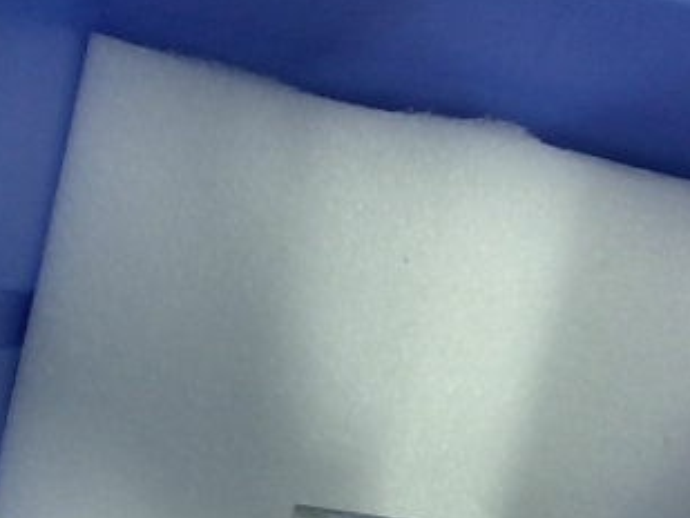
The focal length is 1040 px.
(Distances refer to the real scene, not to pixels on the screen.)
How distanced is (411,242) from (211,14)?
0.193 feet

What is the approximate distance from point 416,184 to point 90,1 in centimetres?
7.2

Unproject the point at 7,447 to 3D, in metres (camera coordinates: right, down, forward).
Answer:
(-0.068, 0.038, 0.204)

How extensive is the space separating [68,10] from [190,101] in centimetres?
3.1

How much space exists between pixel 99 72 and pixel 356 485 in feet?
0.319

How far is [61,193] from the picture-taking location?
207 mm

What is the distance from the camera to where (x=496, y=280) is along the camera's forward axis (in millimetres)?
211

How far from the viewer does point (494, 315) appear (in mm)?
211

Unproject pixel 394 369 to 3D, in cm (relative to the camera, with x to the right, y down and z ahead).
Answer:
(1.0, 2.2, 21.0)

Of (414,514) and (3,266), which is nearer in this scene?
(3,266)

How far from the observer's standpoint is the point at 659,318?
21.3 cm

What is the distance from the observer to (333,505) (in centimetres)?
20.8

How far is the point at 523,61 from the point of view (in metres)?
0.200

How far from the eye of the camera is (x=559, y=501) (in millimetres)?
210

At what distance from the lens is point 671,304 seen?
21.3cm

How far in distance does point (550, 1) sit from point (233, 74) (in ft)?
0.209

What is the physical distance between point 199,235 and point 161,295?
0.047ft

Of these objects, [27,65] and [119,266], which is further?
[119,266]

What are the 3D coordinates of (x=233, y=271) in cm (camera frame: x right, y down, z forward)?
(-2.3, 0.3, 20.9)

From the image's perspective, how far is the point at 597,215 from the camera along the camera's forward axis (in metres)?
0.213

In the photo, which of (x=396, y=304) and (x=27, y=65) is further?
(x=396, y=304)
